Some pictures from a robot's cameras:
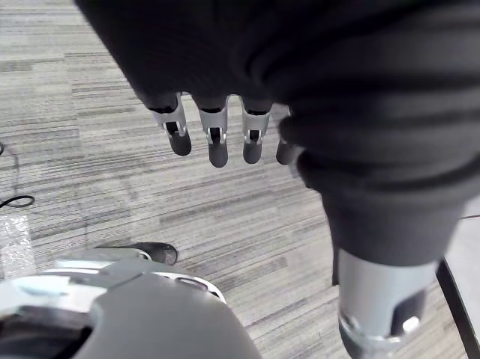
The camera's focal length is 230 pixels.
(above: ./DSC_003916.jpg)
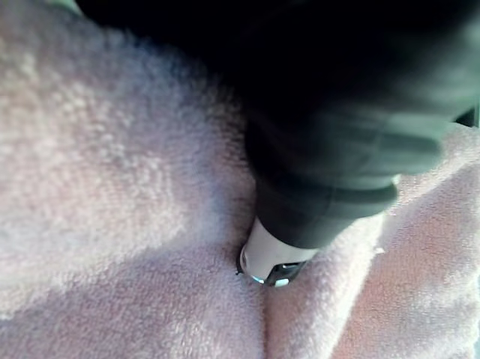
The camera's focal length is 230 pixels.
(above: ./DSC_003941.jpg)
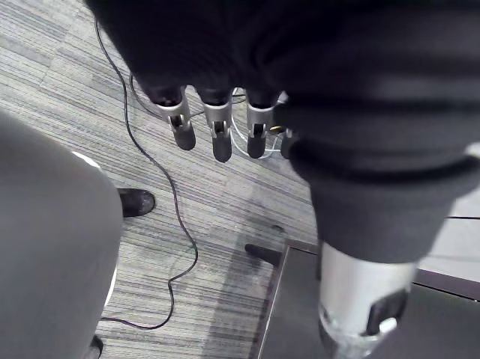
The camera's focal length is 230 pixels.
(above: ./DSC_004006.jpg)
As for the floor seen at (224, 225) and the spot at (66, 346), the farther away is the floor seen at (224, 225).
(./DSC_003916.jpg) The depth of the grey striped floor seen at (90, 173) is 0.54 metres.
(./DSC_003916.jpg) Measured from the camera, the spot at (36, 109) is 0.53 metres away.
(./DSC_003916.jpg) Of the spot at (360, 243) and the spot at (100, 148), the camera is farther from the spot at (100, 148).
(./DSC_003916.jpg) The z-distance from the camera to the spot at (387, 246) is 0.07 metres.
